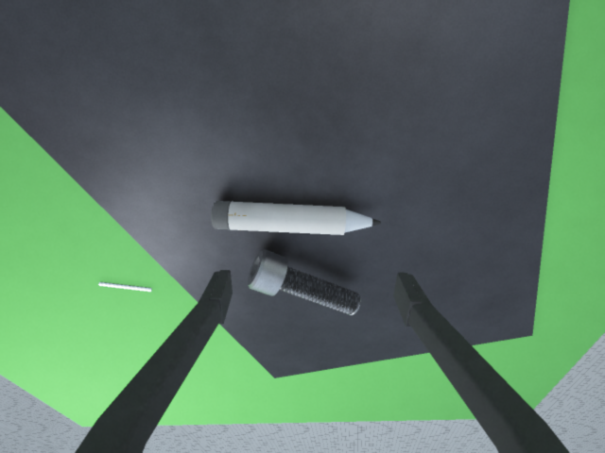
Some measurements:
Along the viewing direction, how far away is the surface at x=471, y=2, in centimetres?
14.6
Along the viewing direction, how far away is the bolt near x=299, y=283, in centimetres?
24.4
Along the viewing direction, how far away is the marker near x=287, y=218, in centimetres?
20.8
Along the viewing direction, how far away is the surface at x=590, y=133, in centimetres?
18.6
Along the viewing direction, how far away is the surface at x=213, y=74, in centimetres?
16.8
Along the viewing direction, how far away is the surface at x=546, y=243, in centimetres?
24.3
